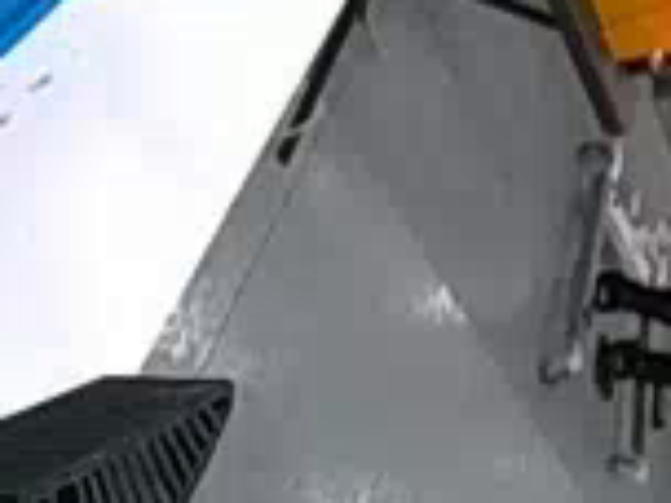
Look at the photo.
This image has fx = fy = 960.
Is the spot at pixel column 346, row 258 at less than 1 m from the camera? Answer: nope
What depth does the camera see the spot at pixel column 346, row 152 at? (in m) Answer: 2.251 m
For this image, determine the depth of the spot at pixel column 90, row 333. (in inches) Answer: 20.8 in
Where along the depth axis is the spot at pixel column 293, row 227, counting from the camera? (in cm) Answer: 206.3 cm
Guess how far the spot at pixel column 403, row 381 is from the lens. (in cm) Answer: 231.5 cm
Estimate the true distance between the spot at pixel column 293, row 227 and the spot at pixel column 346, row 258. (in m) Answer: 0.183 m
